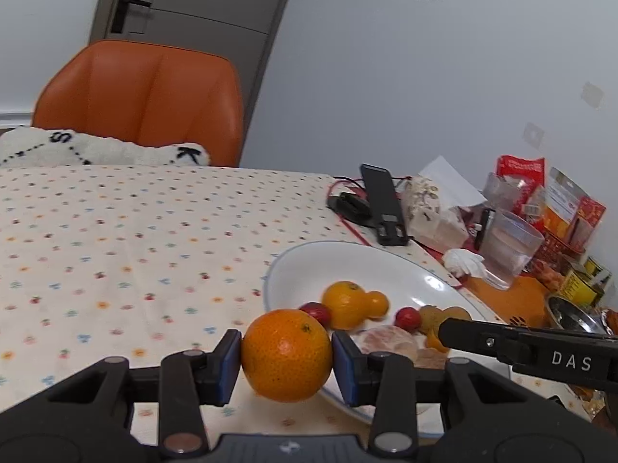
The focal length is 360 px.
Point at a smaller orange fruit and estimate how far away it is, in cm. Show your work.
Pixel: (346, 301)
Endpoints: (337, 281), (355, 327)
Apparent span = √((355 − 337)² + (327 − 281)²) = 49 px
Physical span ≈ 3.7 cm
Depth = focal length × physical span / apparent span = 360 × 3.7 / 49 = 27.2 cm
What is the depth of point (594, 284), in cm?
41.2
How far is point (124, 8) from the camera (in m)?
1.158
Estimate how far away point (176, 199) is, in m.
0.404
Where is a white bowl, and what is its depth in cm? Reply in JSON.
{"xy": [304, 271], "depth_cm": 29.7}
